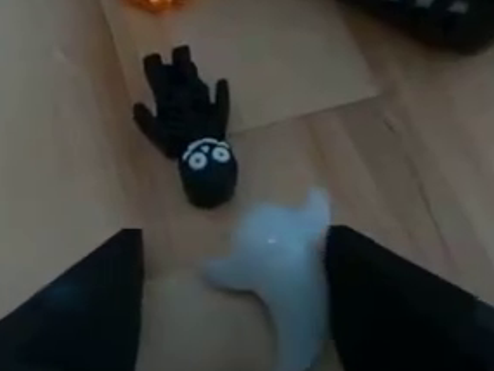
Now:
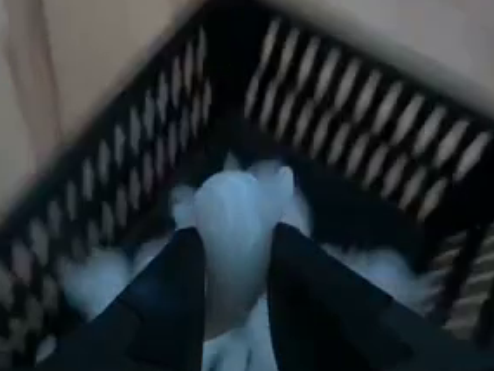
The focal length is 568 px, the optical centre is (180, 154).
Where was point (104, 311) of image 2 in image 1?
on the gripper
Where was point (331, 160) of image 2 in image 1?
out of view
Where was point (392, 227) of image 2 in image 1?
out of view
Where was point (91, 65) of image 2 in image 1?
out of view
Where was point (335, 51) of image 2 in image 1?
out of view
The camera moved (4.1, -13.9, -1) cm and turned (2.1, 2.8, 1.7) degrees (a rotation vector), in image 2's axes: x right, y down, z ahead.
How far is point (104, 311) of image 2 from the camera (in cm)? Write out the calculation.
In image 1: it moves with the camera, so can't triangulate
Depth ~ 7.2 cm
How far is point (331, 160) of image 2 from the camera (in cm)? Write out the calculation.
In image 1: out of view, so can't triangulate
Depth ~ 19.6 cm
